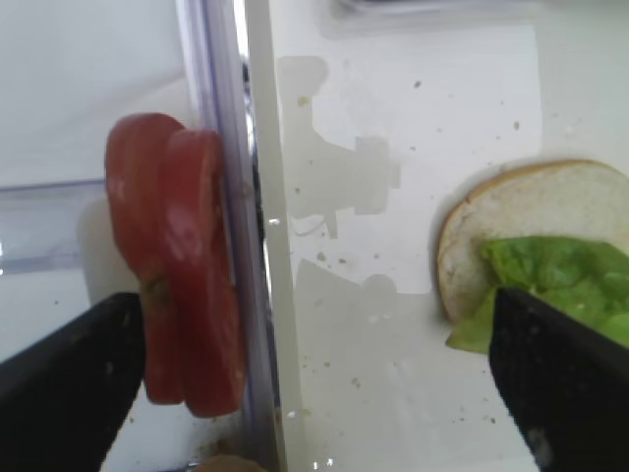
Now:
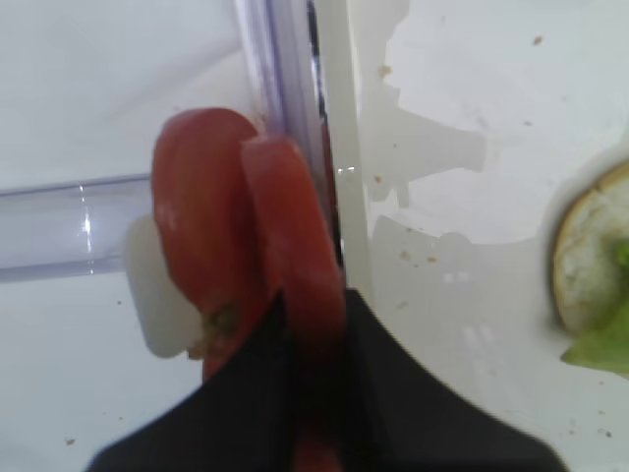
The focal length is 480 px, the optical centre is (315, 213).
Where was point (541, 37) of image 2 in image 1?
[419, 81]
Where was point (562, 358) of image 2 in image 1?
[446, 343]
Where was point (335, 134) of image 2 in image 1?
[262, 150]
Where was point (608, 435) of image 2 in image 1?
[493, 421]
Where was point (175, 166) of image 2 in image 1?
[128, 153]
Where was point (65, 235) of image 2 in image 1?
[9, 235]
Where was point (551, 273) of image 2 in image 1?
[437, 273]
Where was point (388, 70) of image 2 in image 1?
[307, 100]
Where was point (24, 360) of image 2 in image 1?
out of view
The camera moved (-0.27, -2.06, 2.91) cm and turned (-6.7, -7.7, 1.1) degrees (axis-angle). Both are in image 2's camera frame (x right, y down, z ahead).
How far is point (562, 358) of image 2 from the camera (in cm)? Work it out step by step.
Match in image 1: (446, 343)
Lens distortion: small
With the camera's turn undone = (446, 343) rotated by (6.7, 7.7, -1.1) degrees = (516, 286)
Parallax in y = 286 − 358 = -72 px
Pixels from centre = 286 − 213 = 73 px
Depth = (focal length × move down − pixels from centre × move ahead) ÷ parallax = (480 × (-2.06) − 73 × 2.91) ÷ (-72) = (-988.8 − 212.43) ÷ (-72) = -1201.23 ÷ (-72) = 16.7 cm
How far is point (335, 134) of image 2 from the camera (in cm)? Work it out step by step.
Match in image 1: (262, 150)
Lens distortion: small
With the camera's turn undone = (262, 150) rotated by (6.7, 7.7, -1.1) degrees = (325, 93)
Parallax in y = 93 − 134 = -41 px
Pixels from centre = 93 − 213 = -120 px
Depth = (focal length × move down − pixels from centre × move ahead) ÷ parallax = (480 × (-2.06) − (-120) × 2.91) ÷ (-41) = (-988.8 − (-349.2)) ÷ (-41) = -639.6 ÷ (-41) = 15.6 cm
